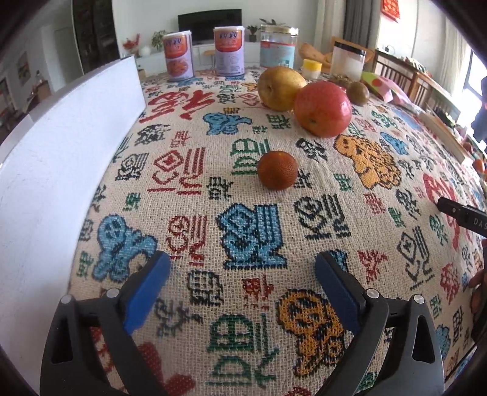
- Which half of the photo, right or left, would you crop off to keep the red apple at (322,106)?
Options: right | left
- left
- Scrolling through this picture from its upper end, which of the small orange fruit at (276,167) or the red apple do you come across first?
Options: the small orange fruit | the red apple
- the red apple
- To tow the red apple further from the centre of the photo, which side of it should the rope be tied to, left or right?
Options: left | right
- right
